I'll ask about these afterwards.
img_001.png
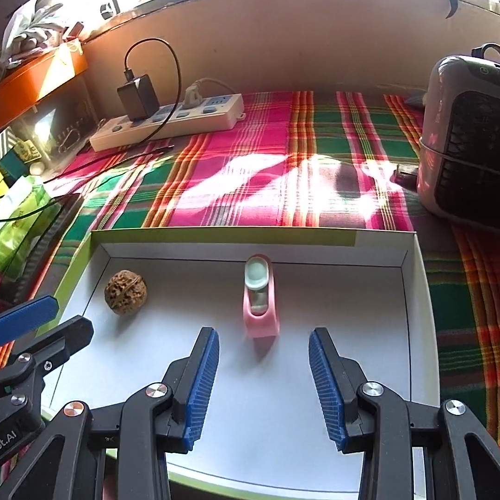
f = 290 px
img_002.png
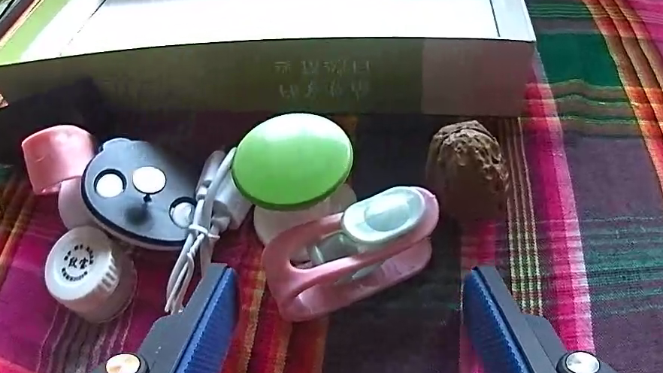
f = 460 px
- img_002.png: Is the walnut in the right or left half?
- Right.
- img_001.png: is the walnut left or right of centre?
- Left.
